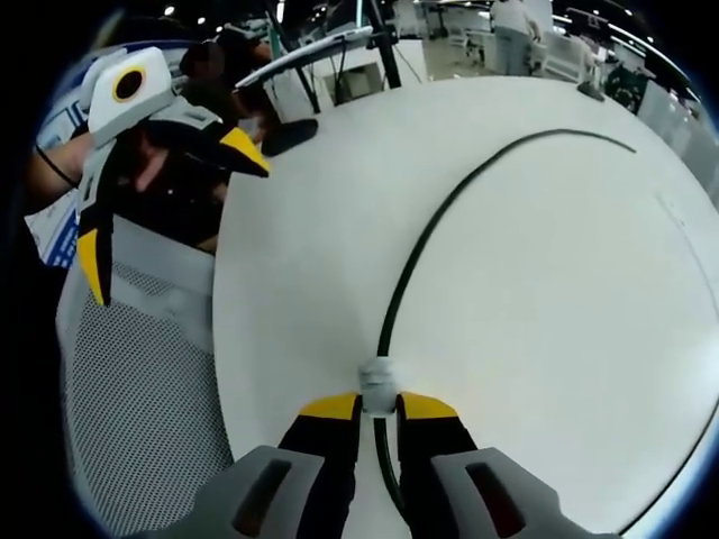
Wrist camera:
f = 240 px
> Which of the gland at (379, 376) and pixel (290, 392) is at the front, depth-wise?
gland at (379, 376)
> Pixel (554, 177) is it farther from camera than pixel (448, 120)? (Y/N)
N
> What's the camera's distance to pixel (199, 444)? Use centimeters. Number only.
12.9
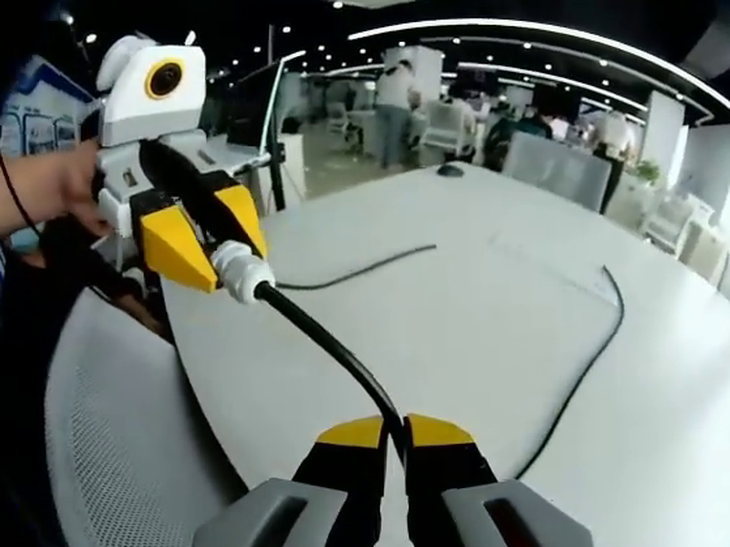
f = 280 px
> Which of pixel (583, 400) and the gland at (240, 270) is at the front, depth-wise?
gland at (240, 270)
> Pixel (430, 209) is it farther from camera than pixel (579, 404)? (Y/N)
Y
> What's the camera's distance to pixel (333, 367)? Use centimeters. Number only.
30.7
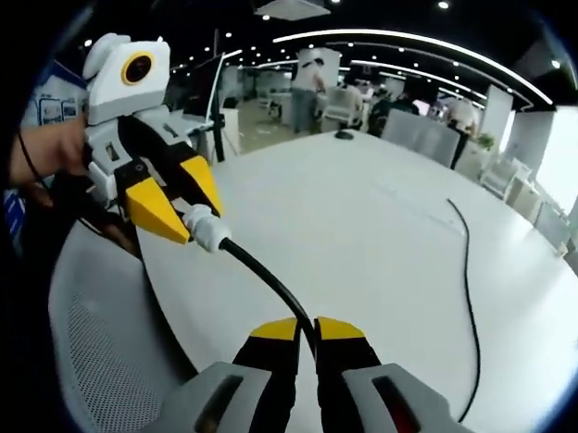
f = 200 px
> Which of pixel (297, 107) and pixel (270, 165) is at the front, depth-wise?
pixel (270, 165)
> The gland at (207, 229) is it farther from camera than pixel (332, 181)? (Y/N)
N
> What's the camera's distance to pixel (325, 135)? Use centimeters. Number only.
95.7
